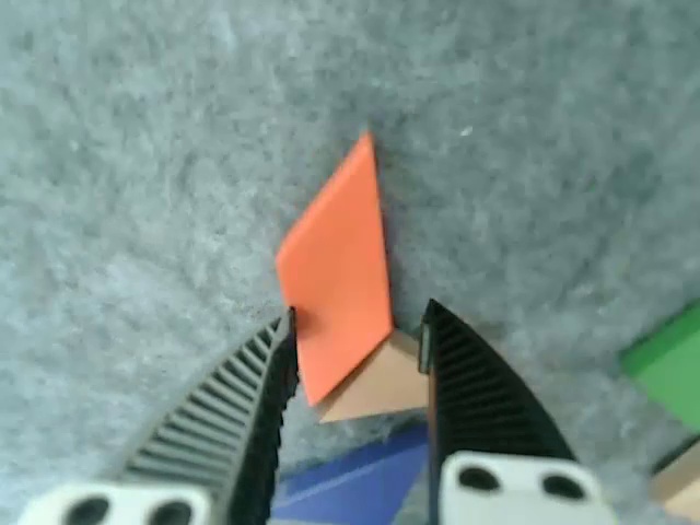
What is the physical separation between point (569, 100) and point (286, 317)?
0.078 meters

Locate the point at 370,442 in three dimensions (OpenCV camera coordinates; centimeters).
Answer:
(0.7, 5.5, 15.1)

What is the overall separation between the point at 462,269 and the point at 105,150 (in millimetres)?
85

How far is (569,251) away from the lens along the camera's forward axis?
0.121 metres

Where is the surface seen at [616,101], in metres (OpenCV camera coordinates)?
(0.057, -0.034, 0.105)

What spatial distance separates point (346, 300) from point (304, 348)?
0.057ft

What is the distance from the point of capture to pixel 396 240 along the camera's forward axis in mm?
118

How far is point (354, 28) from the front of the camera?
0.097m

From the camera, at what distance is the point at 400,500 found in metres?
0.159

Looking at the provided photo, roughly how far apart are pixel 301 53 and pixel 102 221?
5.9cm

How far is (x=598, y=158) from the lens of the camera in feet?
0.363

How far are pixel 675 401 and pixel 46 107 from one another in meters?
0.170

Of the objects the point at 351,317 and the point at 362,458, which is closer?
the point at 351,317

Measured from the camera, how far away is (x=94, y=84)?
0.099 m

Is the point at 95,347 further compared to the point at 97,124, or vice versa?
the point at 95,347

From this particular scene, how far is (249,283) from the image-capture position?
12.3 centimetres

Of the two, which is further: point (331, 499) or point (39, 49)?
point (331, 499)

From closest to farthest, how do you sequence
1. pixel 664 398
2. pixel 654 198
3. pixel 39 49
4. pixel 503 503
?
pixel 503 503 < pixel 39 49 < pixel 654 198 < pixel 664 398

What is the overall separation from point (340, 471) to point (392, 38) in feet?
0.394

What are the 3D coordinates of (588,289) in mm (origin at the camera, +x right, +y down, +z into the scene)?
(61, 7, 127)

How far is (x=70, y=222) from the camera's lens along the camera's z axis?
11.3cm

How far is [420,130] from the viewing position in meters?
0.106

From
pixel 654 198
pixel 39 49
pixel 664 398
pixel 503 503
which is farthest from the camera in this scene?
pixel 664 398
